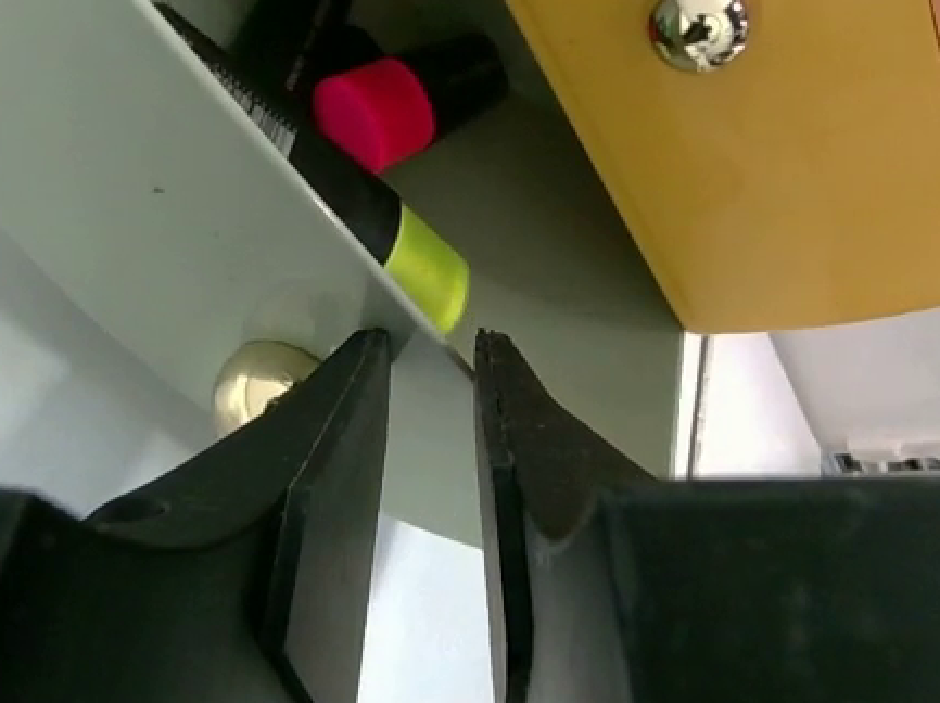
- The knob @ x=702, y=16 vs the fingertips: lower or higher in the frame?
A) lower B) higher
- B) higher
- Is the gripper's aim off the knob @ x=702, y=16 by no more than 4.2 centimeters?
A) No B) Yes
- A) No
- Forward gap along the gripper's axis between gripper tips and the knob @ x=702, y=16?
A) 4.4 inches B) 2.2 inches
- B) 2.2 inches
